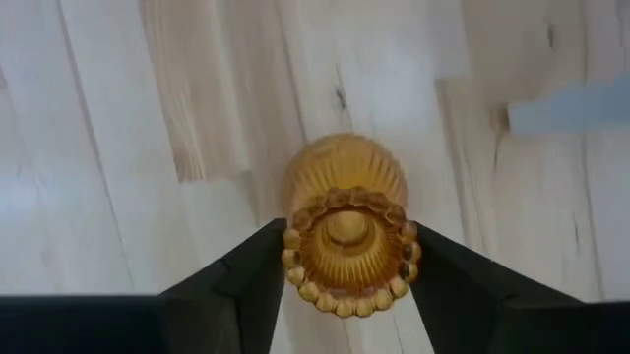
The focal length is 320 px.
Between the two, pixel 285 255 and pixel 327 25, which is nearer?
pixel 285 255

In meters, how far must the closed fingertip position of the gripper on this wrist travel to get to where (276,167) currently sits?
0.084

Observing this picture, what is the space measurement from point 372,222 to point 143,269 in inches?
6.29

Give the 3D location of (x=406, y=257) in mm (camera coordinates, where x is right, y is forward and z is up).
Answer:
(26, 90, -22)

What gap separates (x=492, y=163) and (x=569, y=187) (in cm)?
4.5

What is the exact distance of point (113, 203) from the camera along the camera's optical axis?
18.8cm

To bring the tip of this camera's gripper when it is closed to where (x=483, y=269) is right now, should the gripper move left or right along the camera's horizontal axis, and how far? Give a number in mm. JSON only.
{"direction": "right", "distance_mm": 26}

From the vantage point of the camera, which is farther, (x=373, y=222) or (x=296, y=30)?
(x=296, y=30)

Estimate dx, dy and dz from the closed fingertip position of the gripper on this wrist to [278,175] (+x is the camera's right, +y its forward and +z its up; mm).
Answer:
(-32, 73, 20)

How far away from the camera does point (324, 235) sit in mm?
95

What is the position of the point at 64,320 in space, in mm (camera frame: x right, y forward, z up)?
(-28, 35, -16)

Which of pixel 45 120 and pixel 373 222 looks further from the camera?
pixel 45 120

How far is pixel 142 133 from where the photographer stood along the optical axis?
184mm

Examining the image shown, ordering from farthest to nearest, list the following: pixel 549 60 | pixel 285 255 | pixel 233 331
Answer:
pixel 549 60 > pixel 285 255 > pixel 233 331

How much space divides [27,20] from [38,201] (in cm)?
10.5

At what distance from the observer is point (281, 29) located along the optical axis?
17.5 cm

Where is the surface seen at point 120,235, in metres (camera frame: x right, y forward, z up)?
(-0.117, 0.190, -0.034)

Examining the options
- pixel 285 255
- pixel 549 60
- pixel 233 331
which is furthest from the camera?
pixel 549 60

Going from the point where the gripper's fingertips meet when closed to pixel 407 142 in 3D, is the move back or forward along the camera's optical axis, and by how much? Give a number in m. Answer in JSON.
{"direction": "forward", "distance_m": 0.068}

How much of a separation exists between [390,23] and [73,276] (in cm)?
23.9

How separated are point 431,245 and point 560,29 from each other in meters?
0.163

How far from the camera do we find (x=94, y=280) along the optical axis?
19.3 cm

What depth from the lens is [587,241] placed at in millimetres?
178

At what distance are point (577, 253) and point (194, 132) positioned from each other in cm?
22.9

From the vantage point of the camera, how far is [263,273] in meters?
0.076

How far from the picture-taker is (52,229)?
0.191 metres

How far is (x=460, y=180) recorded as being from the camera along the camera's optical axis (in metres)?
0.178
